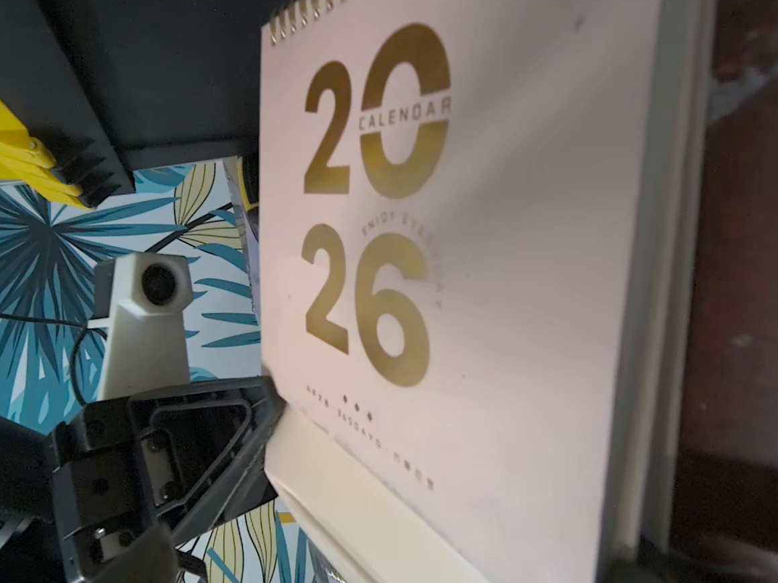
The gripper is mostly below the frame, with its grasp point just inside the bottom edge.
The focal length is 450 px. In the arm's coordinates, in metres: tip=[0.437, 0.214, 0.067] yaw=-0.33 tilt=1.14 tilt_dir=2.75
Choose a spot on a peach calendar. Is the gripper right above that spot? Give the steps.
Peach calendar: pixel (519, 243)
Going straight down, the gripper lands at: (494, 505)
Gap right in the image ≈ -0.009 m (measured in the arm's xy plane; from this camera angle, the point appears right of the landing spot)
Gap up in the image ≈ 0.056 m
Image right, in the arm's axes = (cos(yaw), sin(yaw)) = (cos(-0.33), sin(-0.33)) = (0.946, -0.324)
Image up, in the arm's axes = (-sin(yaw), cos(yaw)) = (0.324, 0.946)
Move = gap right × image right + gap up × image up = -0.009 × (0.946, -0.324) + 0.056 × (0.324, 0.946) = (0.010, 0.056) m
New position = tip + move = (0.437, 0.214) + (0.010, 0.056) = (0.447, 0.270) m
Length of the move = √(0.010² + 0.056²) = 0.057 m
Lined up (within 0.02 m)? 0.057 ≥ 0.02, so no
